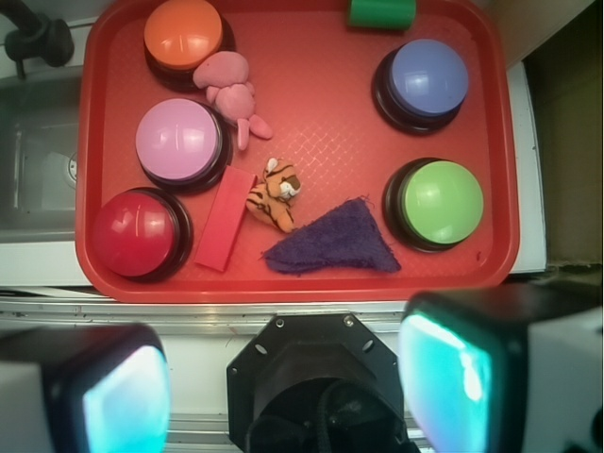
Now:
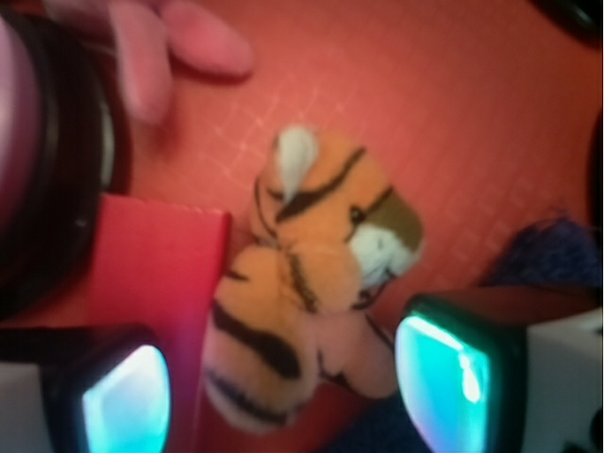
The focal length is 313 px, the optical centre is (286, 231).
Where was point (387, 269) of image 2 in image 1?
[289, 193]
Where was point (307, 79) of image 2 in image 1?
[288, 142]
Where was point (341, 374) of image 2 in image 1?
[276, 220]
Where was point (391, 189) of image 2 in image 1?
[294, 175]
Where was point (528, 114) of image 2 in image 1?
[363, 163]
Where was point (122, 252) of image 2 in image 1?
[228, 180]
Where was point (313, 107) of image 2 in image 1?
[288, 151]
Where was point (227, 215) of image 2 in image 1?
[256, 176]
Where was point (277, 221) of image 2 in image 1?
[266, 177]
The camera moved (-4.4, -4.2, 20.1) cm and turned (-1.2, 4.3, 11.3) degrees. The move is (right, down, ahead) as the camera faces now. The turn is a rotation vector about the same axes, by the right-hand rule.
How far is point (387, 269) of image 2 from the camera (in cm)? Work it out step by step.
Same point in image 1: (289, 193)
Lens distortion: small
Corrected for the turn = (289, 193) rotated by (1.2, -4.3, -11.3) degrees = (257, 189)
Disparity in x = 257 − 387 = -130 px
Pixels from centre = 257 − 286 = -29 px
Depth = (focal length × move right − pixels from centre × move ahead) / disparity = (313 × (-4.4) − (-29) × 20.1) / (-130) = (-1377.2 − (-582.9)) / (-130) = -794.3 / (-130) = 6.1 cm
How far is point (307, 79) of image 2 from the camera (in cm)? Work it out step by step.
Same point in image 1: (288, 142)
Lens distortion: small
Corrected for the turn = (288, 142) rotated by (1.2, -4.3, -11.3) degrees = (246, 138)
Disparity in x = 246 − 307 = -61 px
Pixels from centre = 246 − 286 = -40 px
Depth = (focal length × move right − pixels from centre × move ahead) / disparity = (313 × (-4.4) − (-40) × 20.1) / (-61) = (-1377.2 − (-804)) / (-61) = -573.2 / (-61) = 9.4 cm
